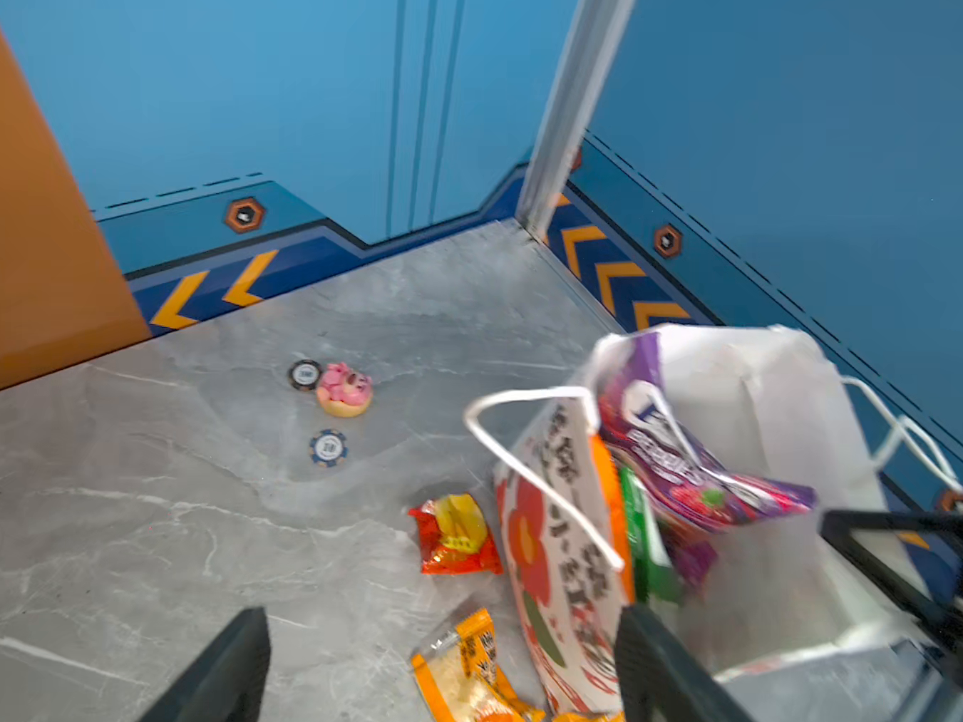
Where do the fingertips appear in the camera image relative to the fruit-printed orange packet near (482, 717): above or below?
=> Above
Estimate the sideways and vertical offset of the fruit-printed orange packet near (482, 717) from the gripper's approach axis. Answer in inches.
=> Right by 1.3 inches and down by 12.7 inches
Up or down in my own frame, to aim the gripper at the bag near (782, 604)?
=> Down
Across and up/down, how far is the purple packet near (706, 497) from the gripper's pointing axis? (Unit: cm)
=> Right by 16.3 centimeters and down by 11.4 centimeters
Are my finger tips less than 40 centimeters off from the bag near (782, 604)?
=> Yes
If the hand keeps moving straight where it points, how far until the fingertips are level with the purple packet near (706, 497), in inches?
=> 6.4 inches
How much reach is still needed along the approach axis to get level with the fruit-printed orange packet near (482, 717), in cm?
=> 16.1 centimeters
